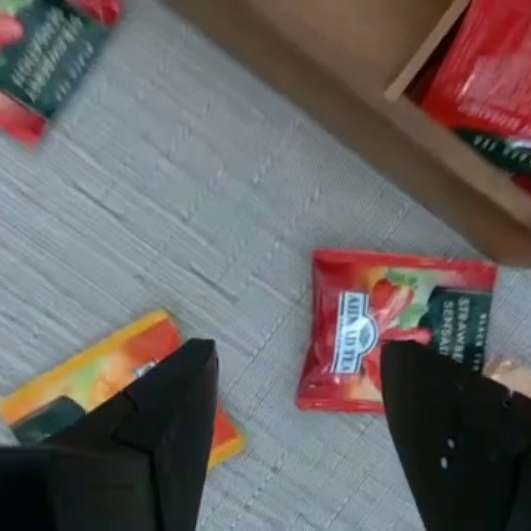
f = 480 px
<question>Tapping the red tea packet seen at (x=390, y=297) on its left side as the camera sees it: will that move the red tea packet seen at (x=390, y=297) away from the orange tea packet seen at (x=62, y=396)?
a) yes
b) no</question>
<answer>a)</answer>
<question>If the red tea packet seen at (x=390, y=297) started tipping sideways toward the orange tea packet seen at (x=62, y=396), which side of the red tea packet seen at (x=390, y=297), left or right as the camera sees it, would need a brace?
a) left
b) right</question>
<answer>a)</answer>
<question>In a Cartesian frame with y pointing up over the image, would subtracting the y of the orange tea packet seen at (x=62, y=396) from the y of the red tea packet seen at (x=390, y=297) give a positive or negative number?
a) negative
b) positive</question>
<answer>b)</answer>
